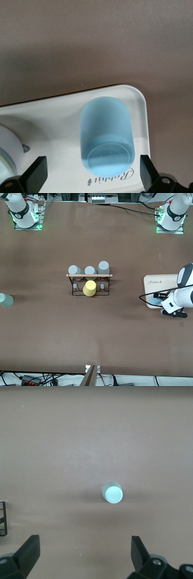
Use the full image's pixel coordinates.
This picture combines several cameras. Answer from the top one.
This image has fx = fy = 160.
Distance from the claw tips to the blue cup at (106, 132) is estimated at 31 millimeters.
